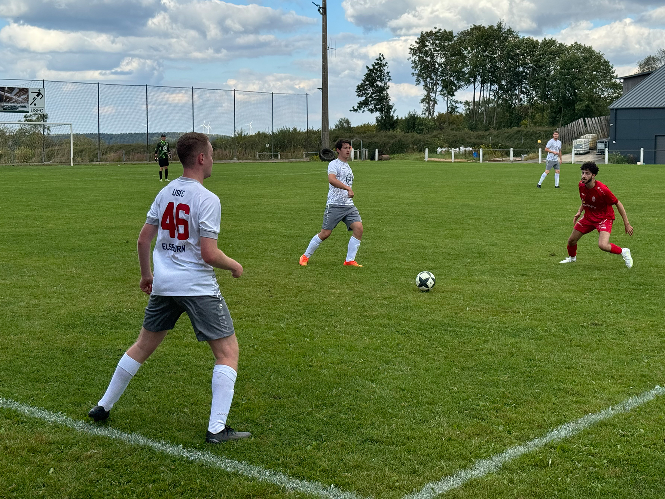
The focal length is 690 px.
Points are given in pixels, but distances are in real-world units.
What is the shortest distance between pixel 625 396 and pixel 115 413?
346 cm

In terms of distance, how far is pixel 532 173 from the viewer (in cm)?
3275

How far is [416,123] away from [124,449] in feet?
234

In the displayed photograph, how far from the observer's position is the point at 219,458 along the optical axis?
156 inches

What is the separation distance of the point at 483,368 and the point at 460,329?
1158 millimetres

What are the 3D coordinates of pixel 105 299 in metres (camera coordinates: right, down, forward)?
(-2.55, 0.56, 7.83)

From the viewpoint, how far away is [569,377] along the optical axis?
5170 millimetres

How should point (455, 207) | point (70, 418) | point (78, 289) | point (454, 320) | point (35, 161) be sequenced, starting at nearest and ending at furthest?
1. point (70, 418)
2. point (454, 320)
3. point (78, 289)
4. point (455, 207)
5. point (35, 161)

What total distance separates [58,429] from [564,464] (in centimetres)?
301

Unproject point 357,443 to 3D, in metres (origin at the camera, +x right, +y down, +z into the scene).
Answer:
(0.15, 1.15, 4.12)

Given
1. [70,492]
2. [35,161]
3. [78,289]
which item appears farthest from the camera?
[35,161]

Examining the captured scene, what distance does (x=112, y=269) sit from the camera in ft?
31.4

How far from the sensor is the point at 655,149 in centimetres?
4700

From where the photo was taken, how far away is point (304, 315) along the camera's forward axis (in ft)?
23.5

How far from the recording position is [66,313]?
7.16 meters

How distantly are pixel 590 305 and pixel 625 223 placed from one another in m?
2.37

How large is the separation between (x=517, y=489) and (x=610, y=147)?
5256 cm

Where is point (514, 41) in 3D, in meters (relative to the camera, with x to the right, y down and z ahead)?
(20.25, -23.12, 76.93)

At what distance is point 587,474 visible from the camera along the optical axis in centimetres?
369

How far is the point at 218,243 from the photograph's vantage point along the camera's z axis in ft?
40.1

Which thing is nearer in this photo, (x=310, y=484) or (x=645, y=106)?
(x=310, y=484)

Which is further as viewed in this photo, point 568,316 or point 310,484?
point 568,316

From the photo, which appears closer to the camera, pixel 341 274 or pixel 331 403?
pixel 331 403
